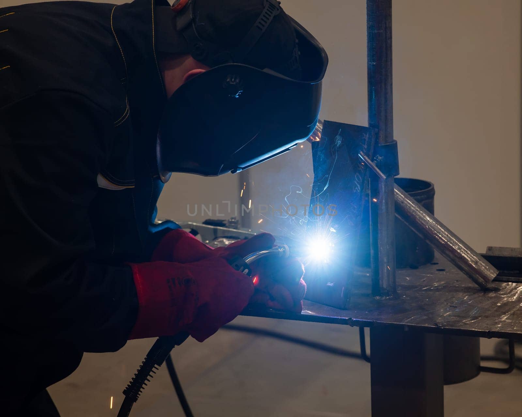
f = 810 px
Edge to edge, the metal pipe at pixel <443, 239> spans 0.04 m.
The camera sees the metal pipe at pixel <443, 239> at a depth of 1.41 m.
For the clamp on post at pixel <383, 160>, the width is 0.05 m.
